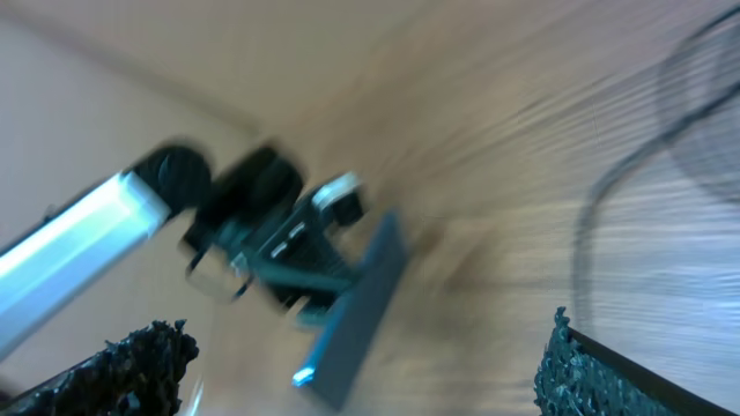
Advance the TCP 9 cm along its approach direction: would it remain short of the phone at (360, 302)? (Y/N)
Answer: Y
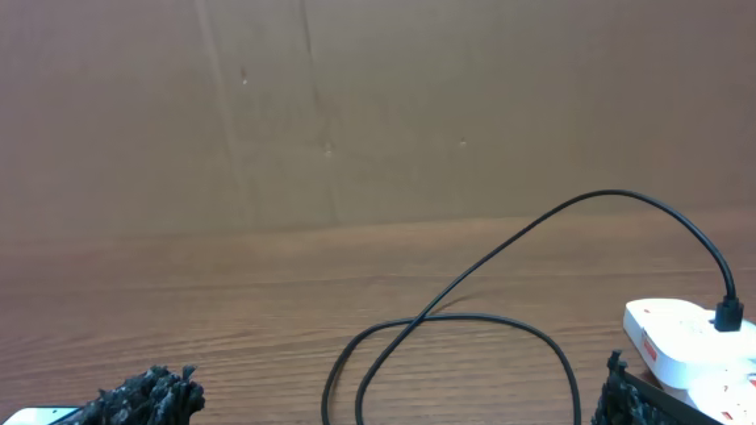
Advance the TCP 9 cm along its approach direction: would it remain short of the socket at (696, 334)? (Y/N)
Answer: Y
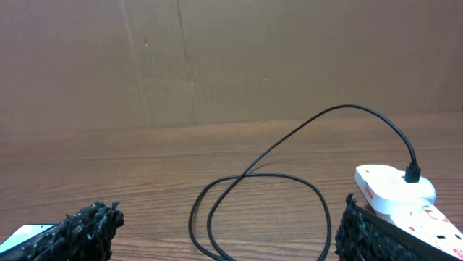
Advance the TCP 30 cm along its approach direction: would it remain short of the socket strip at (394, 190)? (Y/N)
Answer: N
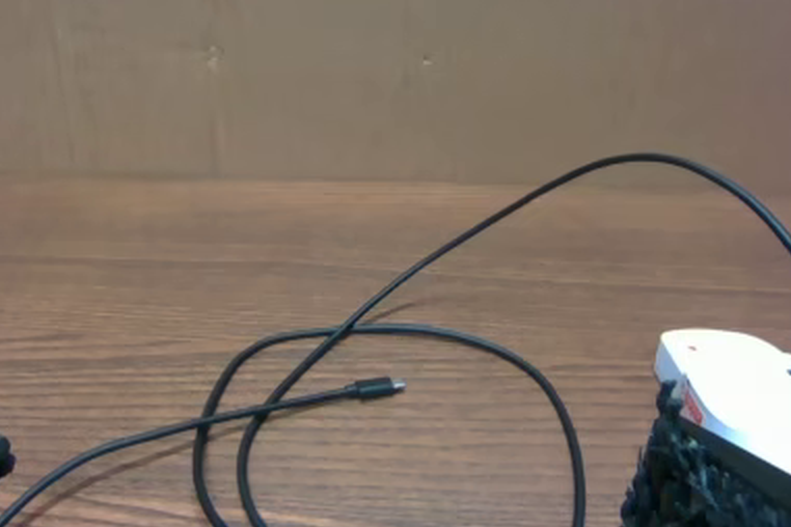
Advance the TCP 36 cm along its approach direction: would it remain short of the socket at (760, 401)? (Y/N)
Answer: N
